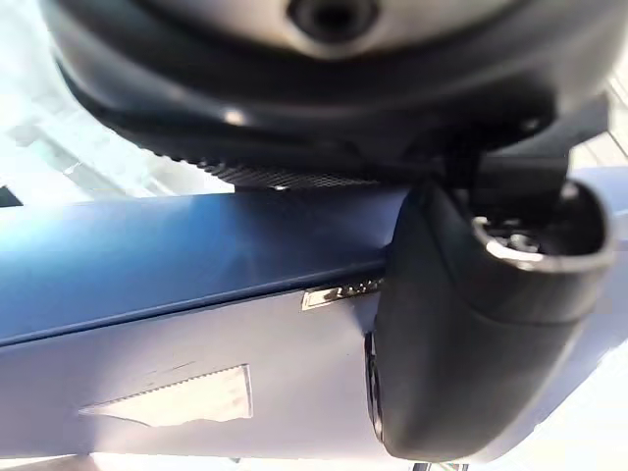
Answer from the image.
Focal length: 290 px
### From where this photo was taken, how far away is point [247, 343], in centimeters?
7.8cm

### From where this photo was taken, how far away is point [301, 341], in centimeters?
8.2cm

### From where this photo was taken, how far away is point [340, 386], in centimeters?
10.2cm

